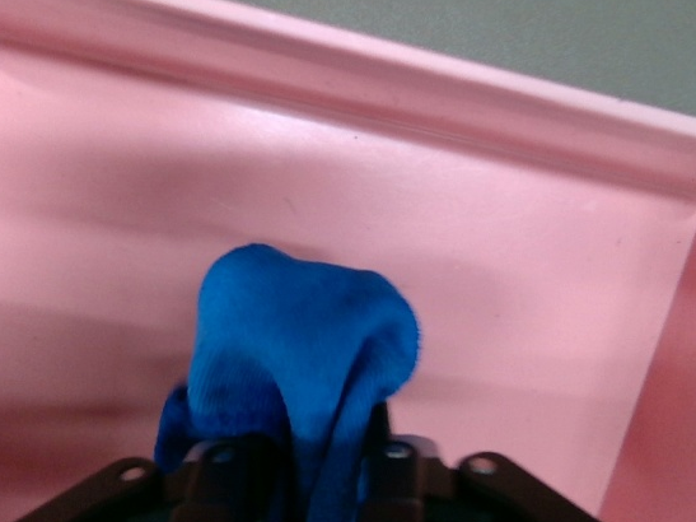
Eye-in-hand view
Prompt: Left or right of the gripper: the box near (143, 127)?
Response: For the box near (143, 127), it's left.

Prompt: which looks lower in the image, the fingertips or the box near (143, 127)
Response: The fingertips are lower in the image.

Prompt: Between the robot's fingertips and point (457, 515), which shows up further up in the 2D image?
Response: In the 2D image, the robot's fingertips appear further up.

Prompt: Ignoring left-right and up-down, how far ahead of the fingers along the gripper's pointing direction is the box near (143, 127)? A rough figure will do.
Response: 3 cm or so.

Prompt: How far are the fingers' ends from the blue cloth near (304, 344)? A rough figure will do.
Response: approx 4 cm

